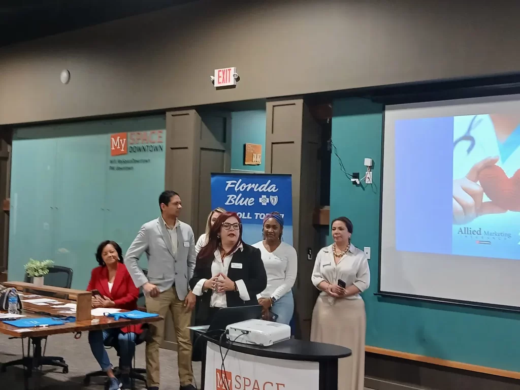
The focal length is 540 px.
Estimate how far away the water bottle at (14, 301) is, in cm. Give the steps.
Endpoints: (13, 291), (13, 313)
True size ≈ 16.2 cm
Size in the image = 313 - 291 = 22 px
Depth = focal length × true size / size in the image = 540 × 16.2 / 22 = 397.6 cm
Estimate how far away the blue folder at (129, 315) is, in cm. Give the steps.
Endpoints: (108, 317), (157, 314)
True size ≈ 35.2 cm
Size in the image = √((157 - 108)² + (317 - 314)²) = 49 px
Depth = focal length × true size / size in the image = 540 × 35.2 / 49 = 387.9 cm
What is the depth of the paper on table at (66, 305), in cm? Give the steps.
Endpoints: (52, 305), (76, 310)
True size ≈ 18.3 cm
Size in the image = √((76 - 52)² + (310 - 305)²) = 25 px
Depth = focal length × true size / size in the image = 540 × 18.3 / 25 = 395.3 cm
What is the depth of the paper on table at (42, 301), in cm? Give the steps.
Endpoints: (23, 301), (63, 302)
True size ≈ 32.6 cm
Size in the image = √((63 - 23)² + (302 - 301)²) = 40 px
Depth = focal length × true size / size in the image = 540 × 32.6 / 40 = 440.1 cm
